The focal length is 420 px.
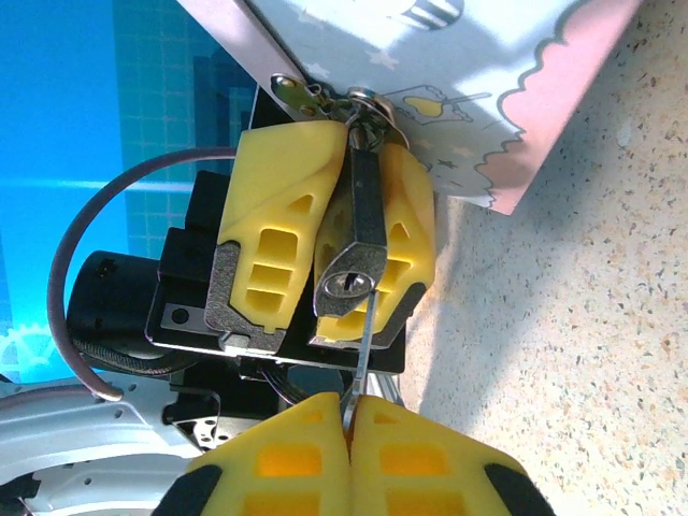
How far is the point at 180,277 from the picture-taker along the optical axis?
153 millimetres

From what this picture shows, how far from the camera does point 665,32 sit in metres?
0.14

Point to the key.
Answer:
(363, 343)

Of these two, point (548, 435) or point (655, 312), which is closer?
point (655, 312)

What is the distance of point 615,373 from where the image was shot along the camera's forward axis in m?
0.16

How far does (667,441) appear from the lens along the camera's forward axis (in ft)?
0.45

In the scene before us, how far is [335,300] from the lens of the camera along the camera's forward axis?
103 millimetres

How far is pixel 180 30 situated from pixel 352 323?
0.65 meters

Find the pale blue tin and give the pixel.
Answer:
[484,65]

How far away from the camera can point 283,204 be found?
0.336 feet

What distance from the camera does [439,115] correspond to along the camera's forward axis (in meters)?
0.10

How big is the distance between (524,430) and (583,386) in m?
0.06

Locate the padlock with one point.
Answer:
[353, 241]

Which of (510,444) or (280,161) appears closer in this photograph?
(280,161)

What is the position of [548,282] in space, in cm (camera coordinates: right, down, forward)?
(10.1, 1.0, 20.7)

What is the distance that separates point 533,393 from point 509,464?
176 mm

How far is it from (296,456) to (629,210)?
0.499ft

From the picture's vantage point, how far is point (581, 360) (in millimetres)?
181

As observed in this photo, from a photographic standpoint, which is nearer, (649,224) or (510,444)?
(649,224)

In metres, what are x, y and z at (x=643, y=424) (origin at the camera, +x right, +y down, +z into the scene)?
(0.105, 0.057, 0.147)
